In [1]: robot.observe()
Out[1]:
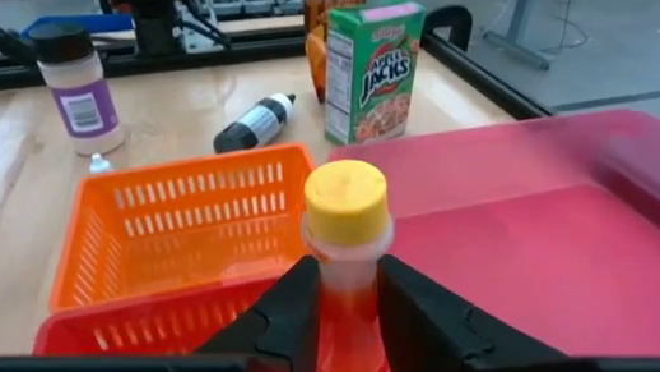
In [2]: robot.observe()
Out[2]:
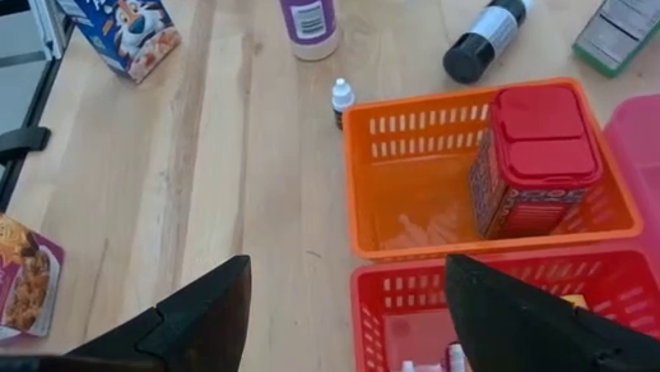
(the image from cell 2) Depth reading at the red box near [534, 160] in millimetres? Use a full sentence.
The camera's distance to the red box near [534, 160] comes out to 218 millimeters.
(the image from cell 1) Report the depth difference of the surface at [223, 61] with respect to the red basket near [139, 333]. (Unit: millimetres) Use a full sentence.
Compared with the red basket near [139, 333], the surface at [223, 61] is farther from the lens by 356 millimeters.
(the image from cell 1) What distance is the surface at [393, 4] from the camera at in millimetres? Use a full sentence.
The surface at [393, 4] has a depth from the camera of 345 millimeters.
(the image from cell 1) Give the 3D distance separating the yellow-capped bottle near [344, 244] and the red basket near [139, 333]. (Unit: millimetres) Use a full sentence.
The distance of the yellow-capped bottle near [344, 244] from the red basket near [139, 333] is about 155 millimeters.
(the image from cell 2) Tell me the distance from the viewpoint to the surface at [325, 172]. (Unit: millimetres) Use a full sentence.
Along the camera's viewing axis, the surface at [325, 172] is 334 millimeters out.
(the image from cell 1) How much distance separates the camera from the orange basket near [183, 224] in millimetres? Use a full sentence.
The orange basket near [183, 224] appears at a camera distance of 297 millimeters.
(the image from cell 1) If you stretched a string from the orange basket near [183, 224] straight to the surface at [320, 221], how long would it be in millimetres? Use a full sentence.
A string stretched from the orange basket near [183, 224] to the surface at [320, 221] would measure 233 millimeters.
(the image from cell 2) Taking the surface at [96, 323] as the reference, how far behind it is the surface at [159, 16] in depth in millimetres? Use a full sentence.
The additional distance from the camera to the surface at [159, 16], beyond the surface at [96, 323], is 116 millimeters.
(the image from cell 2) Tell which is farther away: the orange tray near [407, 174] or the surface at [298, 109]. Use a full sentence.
In terms of distance to the camera, between the orange tray near [407, 174] and the surface at [298, 109] the larger belongs to the surface at [298, 109].
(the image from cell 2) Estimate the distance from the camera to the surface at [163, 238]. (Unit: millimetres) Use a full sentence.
The surface at [163, 238] appears at a camera distance of 325 millimeters.
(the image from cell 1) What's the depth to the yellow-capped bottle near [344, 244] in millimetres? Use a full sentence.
Looking through the camera, the yellow-capped bottle near [344, 244] is about 91 millimeters away.
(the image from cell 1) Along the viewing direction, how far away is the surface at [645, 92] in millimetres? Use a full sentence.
Measured from the camera, the surface at [645, 92] is 2394 millimeters away.
